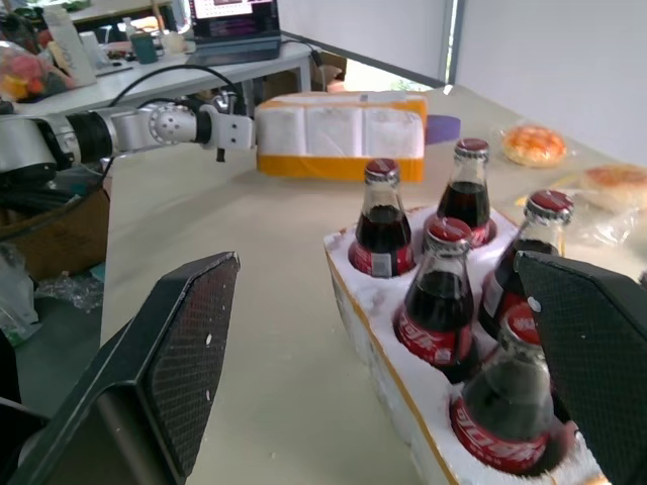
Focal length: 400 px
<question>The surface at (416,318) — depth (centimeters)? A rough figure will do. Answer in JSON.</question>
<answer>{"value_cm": 27}</answer>
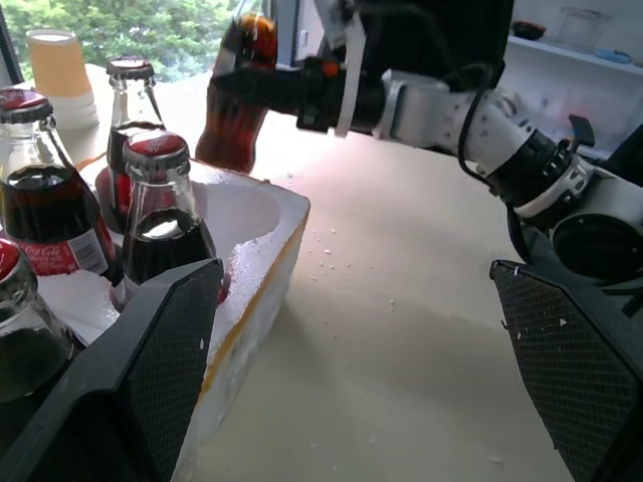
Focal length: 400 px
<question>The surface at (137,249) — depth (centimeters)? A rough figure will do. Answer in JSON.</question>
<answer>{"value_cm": 20}</answer>
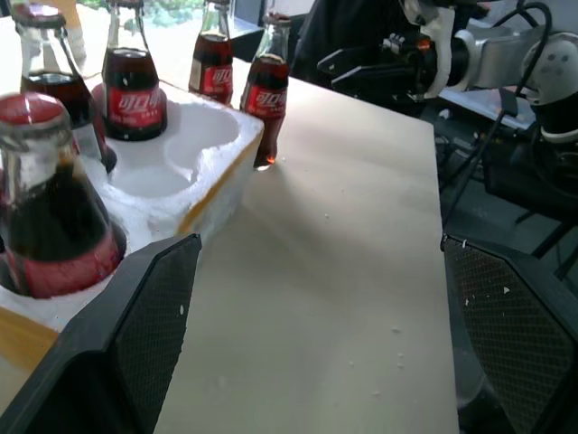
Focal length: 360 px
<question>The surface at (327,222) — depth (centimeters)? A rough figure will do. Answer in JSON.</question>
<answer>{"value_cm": 40}</answer>
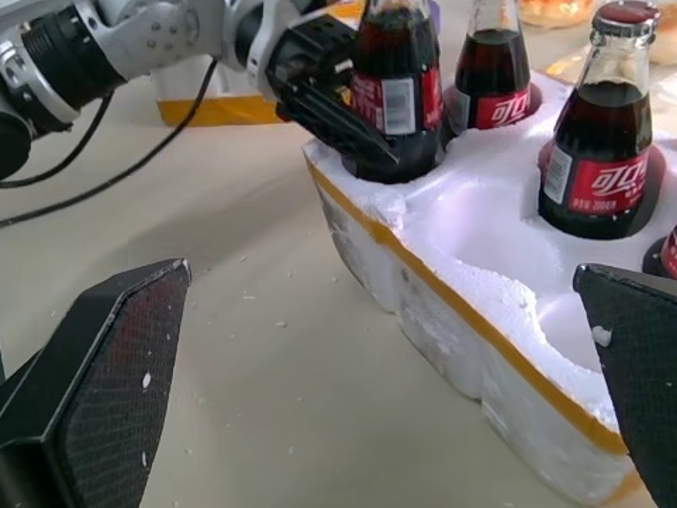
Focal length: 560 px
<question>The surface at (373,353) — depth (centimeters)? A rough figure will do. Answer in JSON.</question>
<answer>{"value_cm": 35}</answer>
